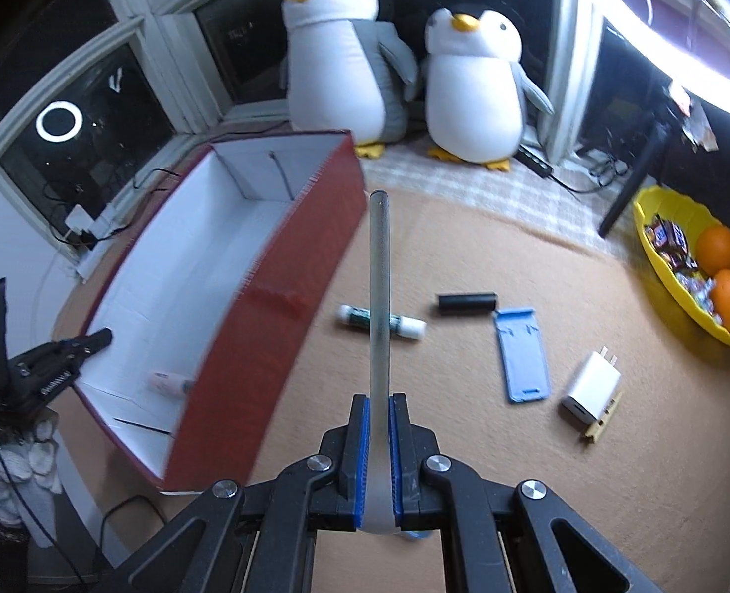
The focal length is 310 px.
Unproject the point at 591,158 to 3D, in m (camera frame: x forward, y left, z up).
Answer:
(0.322, -0.319, 0.209)

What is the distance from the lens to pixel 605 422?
0.173 metres

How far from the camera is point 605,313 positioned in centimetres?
22.7

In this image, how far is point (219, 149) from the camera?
310mm

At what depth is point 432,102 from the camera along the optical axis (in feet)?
1.013

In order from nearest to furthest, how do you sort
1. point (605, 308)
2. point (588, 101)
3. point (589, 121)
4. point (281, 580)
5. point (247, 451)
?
point (281, 580) < point (247, 451) < point (605, 308) < point (588, 101) < point (589, 121)

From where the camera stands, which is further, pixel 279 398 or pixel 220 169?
pixel 220 169

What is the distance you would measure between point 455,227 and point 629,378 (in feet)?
0.750

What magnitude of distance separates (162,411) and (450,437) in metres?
0.279

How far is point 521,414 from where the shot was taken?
0.203 metres

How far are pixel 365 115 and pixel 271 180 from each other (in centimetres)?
14.3

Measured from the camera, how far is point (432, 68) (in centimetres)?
27.7

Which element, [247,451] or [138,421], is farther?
[138,421]

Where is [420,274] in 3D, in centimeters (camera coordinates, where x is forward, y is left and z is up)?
(28.1, -5.1, 2.1)

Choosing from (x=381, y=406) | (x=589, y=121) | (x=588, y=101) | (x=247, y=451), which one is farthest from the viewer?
(x=589, y=121)

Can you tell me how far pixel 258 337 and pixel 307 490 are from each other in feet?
0.492

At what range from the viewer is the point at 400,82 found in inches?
12.87

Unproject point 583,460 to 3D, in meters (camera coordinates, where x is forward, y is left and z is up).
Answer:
(0.171, -0.173, -0.126)

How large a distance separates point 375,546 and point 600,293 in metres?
0.302

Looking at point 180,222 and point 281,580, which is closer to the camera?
point 281,580

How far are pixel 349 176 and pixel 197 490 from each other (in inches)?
11.02

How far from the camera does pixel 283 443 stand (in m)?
0.223

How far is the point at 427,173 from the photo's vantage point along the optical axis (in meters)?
0.357
